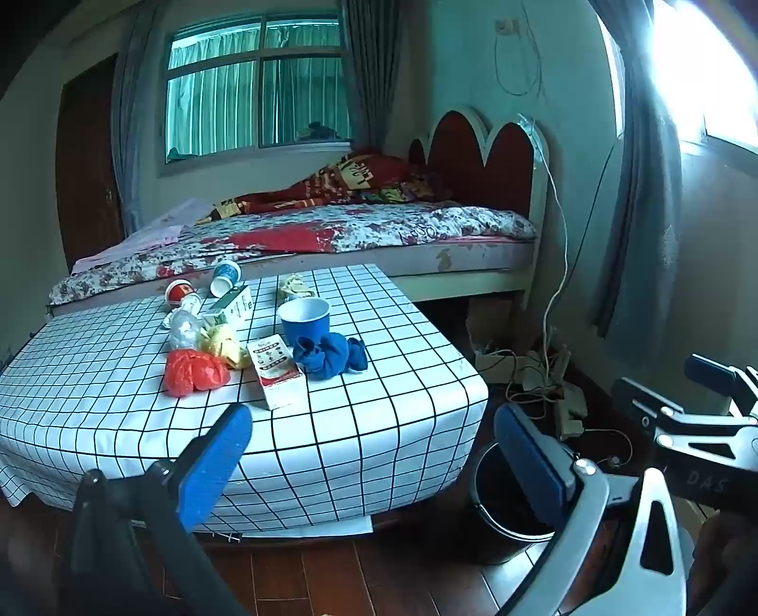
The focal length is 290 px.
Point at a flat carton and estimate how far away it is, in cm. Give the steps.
Pixel: (277, 375)
Edges: (258, 379), (296, 365)
Size in pixels = sqrt((296 - 258)^2 + (379 - 365)^2) = 40 px
Actual size ≈ 4.8 cm
Depth = focal length * actual size / size in pixels = 290 * 4.8 / 40 = 34.8 cm
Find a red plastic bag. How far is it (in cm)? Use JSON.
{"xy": [195, 372], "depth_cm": 31.8}
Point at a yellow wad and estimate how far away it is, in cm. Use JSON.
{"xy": [223, 346], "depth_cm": 36.7}
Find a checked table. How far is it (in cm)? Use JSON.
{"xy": [389, 427], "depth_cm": 30.4}
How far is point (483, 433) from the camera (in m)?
0.778
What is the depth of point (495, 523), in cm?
33.0
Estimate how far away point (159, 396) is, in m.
0.320
